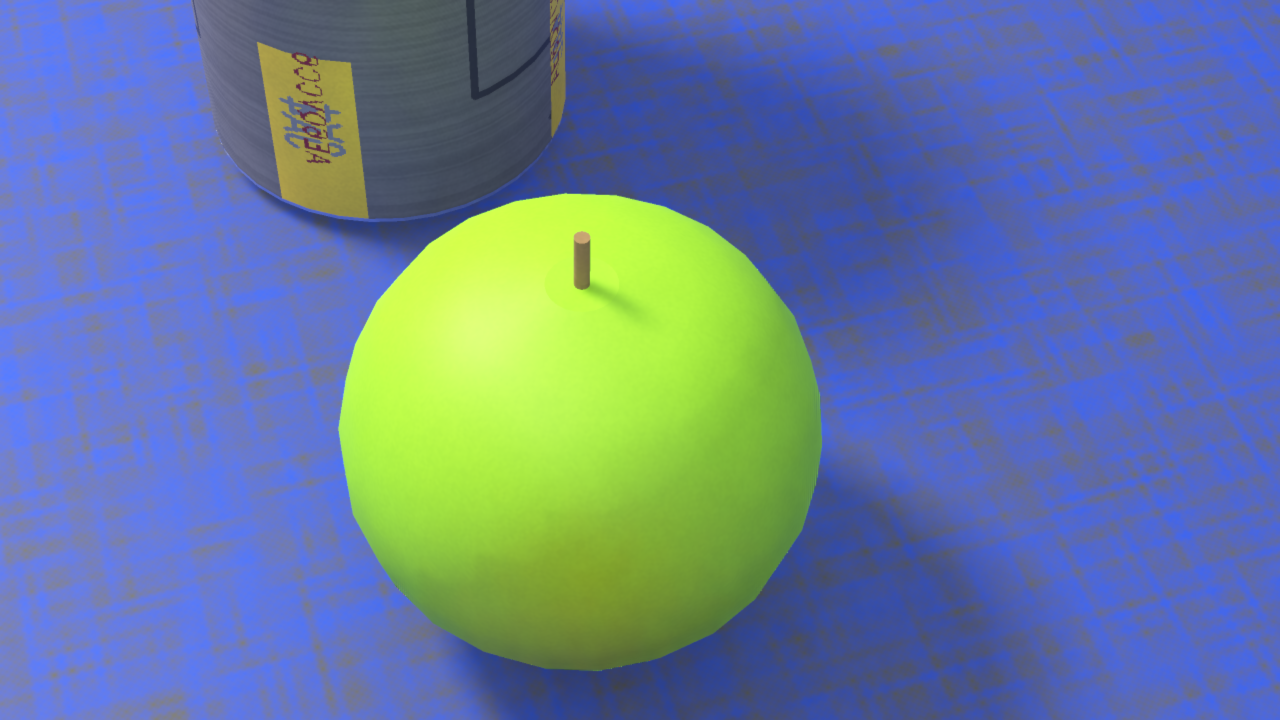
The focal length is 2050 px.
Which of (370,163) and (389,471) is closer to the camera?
(389,471)

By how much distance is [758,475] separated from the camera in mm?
309

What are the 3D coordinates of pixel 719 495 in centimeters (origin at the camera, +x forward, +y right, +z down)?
(30.4, 1.2, 2.0)

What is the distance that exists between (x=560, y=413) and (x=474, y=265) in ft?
0.100

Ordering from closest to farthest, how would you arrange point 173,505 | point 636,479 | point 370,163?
1. point 636,479
2. point 173,505
3. point 370,163

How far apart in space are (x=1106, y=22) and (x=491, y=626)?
0.225m

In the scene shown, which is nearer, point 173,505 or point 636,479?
point 636,479

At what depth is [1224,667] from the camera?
13.85 inches

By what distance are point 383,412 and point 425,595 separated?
0.030 meters

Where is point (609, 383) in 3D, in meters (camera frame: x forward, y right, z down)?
(0.299, -0.004, 0.003)

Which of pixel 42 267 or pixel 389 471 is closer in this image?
pixel 389 471

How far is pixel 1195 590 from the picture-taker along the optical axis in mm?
362

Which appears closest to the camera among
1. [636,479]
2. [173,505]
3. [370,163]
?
[636,479]

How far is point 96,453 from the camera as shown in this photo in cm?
37.5

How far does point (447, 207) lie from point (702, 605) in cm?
12.7

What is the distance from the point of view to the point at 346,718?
342mm

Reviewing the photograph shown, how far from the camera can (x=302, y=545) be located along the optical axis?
36.4cm

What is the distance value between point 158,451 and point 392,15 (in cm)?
9.1

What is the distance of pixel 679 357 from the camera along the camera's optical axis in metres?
0.303

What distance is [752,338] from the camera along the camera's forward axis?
31.2 centimetres

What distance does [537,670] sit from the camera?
0.348 meters

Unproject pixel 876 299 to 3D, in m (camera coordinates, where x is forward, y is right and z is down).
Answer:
(0.404, 0.047, -0.012)
